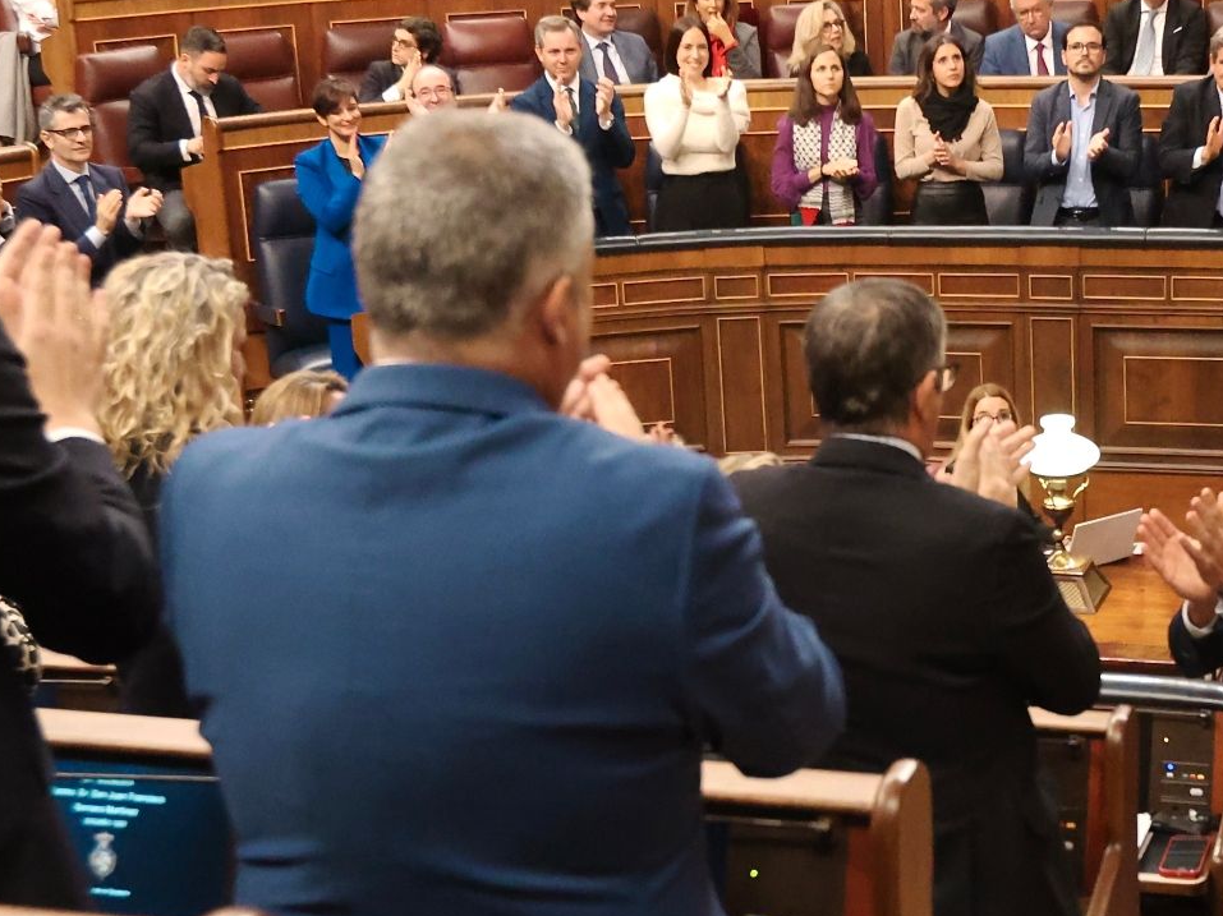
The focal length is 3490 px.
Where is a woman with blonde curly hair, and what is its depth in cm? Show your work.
Pixel: (165, 406)
Opposite edges: (151, 714), (174, 254)
Apparent size = √((174 - 151)² + (714 - 254)²) = 461 px
True size ≈ 65.6 cm
Distance = focal length × true size / apparent size = 3490 × 65.6 / 461 = 496.6 cm
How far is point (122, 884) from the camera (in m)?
3.99
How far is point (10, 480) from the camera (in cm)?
355.3
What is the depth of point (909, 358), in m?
4.58
